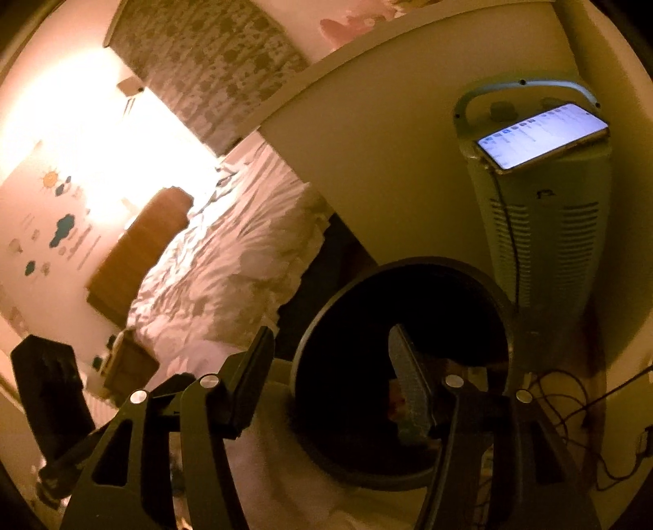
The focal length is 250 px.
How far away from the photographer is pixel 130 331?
155.8cm

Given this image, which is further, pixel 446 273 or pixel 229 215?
pixel 229 215

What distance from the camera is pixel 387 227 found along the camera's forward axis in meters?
0.525

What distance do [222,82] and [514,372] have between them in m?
2.080

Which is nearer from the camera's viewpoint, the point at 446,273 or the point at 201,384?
the point at 201,384

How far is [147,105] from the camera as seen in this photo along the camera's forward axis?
1496 millimetres

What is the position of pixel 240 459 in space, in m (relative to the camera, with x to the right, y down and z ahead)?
(-0.085, 0.179, 0.183)

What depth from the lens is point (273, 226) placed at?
76.2cm

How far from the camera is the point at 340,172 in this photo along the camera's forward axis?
17.40 inches

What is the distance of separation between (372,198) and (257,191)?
3.322ft

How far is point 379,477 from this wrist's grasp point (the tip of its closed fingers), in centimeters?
15.8

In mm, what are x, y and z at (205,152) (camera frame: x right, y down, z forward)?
(-1116, -1090, 1909)

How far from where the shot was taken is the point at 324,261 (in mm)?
858

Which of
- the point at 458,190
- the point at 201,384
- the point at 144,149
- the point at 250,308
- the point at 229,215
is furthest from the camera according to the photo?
the point at 144,149

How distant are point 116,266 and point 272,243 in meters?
2.095

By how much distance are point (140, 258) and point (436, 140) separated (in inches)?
101.19

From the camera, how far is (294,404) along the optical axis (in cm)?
27.4

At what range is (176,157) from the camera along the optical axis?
2.005 meters

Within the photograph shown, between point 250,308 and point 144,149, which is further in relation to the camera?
point 144,149

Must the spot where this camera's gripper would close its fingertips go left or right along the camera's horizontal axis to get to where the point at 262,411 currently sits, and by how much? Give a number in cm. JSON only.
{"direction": "left", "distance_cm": 7.3}

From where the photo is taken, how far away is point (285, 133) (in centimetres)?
39.7

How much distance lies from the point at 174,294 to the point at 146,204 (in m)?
1.572

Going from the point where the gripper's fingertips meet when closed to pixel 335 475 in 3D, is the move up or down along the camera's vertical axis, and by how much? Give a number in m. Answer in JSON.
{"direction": "down", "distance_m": 0.161}

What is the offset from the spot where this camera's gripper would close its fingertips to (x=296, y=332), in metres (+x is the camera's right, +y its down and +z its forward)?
(-0.091, 0.133, 0.569)

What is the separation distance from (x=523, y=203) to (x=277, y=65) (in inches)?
65.37

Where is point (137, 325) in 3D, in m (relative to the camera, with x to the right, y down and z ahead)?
(-1.393, 0.386, 1.430)

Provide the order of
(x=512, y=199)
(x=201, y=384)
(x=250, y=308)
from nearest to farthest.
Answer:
(x=201, y=384)
(x=512, y=199)
(x=250, y=308)
